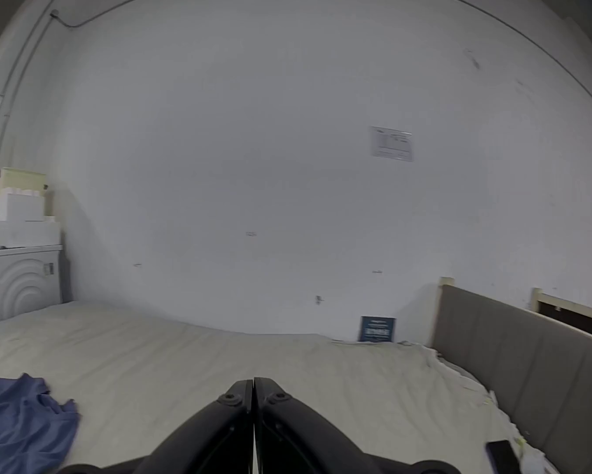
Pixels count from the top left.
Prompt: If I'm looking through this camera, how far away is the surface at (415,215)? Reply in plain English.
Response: About 116.5cm from the camera.

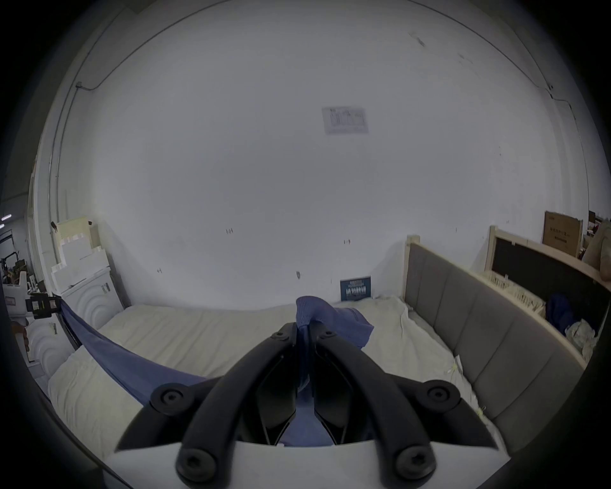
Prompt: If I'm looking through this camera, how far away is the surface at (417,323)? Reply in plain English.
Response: About 62.3cm from the camera.

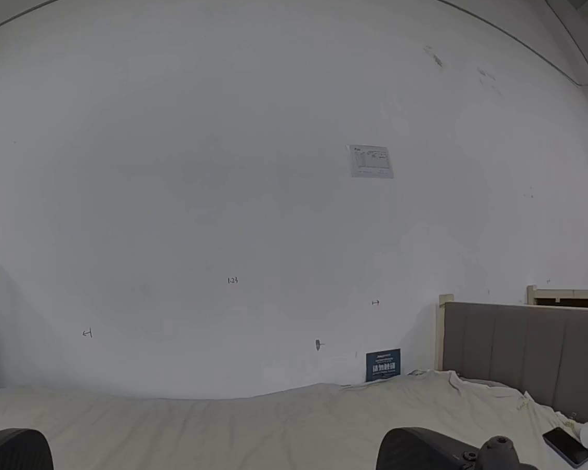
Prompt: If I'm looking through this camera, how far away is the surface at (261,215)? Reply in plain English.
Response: About 122.4cm from the camera.

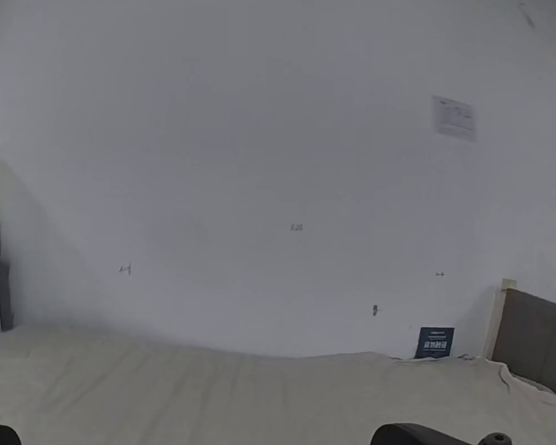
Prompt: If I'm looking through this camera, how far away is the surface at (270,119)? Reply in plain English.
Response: About 116.5cm from the camera.

